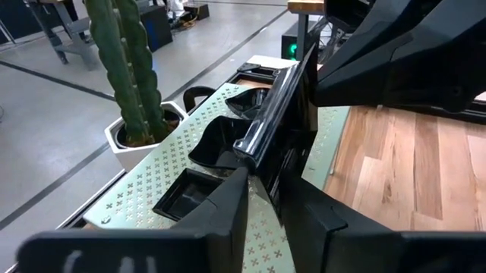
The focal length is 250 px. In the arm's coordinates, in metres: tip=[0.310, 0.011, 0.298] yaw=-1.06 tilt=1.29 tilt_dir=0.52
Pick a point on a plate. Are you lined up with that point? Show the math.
Plate: at (275, 107)
Spot straight below the gripper: (267, 181)
Error right in the picture ≈ 0.003 m
Error up in the picture ≈ 0.016 m
Picture right, in the arm's axes = (cos(yaw), sin(yaw)) = (cos(-1.06), sin(-1.06)) = (0.489, -0.872)
Picture up, in the arm's axes = (-sin(yaw), cos(yaw)) = (0.872, 0.489)
Move = error right · picture right + error up · picture up = 0.003 · (0.489, -0.872) + 0.016 · (0.872, 0.489) = (0.015, 0.005) m
Goal = tip + move = (0.310, 0.011) + (0.015, 0.005) = (0.325, 0.016) m
Length of the move = √(0.015² + 0.005²) = 0.016 m
Lined up (within 0.02 m)? 0.016 < 0.02, so yes
